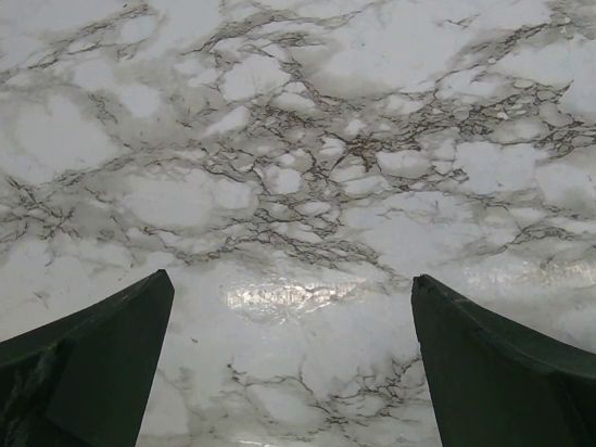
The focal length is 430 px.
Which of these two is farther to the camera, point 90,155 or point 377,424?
point 90,155

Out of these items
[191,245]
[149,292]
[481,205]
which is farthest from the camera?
[191,245]

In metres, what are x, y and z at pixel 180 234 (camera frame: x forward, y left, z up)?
(0.340, 0.093, -0.009)

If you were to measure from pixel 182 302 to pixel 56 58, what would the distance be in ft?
0.871

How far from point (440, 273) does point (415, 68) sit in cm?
16.4

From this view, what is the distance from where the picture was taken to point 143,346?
126 millimetres

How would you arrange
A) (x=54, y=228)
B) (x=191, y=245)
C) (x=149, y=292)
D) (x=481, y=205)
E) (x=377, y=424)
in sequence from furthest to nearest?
1. (x=54, y=228)
2. (x=191, y=245)
3. (x=481, y=205)
4. (x=377, y=424)
5. (x=149, y=292)

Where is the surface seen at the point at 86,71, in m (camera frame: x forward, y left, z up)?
(0.392, 0.193, 0.139)

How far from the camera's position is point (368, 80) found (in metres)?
0.343

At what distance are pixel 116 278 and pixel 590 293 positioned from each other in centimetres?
34.8

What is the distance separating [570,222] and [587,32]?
0.154m

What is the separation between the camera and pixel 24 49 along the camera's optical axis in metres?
0.410

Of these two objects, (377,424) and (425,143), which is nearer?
(377,424)

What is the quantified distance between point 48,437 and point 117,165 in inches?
12.42

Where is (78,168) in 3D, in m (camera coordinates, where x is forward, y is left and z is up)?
(0.370, 0.189, 0.047)

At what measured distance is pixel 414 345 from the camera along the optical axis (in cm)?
29.2

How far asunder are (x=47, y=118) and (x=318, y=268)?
0.928 ft

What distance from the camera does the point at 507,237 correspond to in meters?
0.298

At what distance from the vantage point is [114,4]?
0.404 metres

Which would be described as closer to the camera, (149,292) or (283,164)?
(149,292)

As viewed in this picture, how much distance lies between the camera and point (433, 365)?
0.123 meters

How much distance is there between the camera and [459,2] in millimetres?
345

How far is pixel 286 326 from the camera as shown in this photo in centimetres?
31.0
